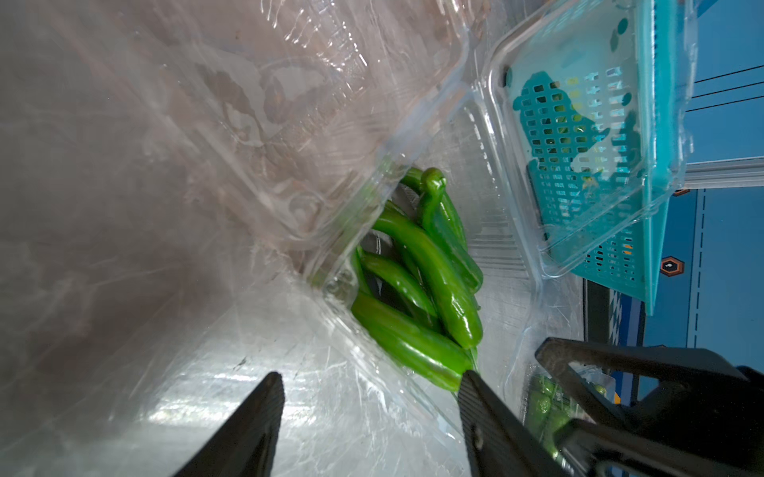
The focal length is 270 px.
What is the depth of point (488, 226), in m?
0.264
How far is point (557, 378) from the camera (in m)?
0.151
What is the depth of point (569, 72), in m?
0.224
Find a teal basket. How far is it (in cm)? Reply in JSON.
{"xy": [593, 105], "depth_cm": 22.4}
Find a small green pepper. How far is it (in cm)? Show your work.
Location: (423, 350)
Opposite edges: (396, 361), (418, 325)
Size in pixels = sqrt((418 - 396)^2 + (361 - 325)^2) = 42 px
Real size ≈ 2.0 cm
Depth = focal length * real size / size in pixels = 270 * 2.0 / 42 = 12.9 cm
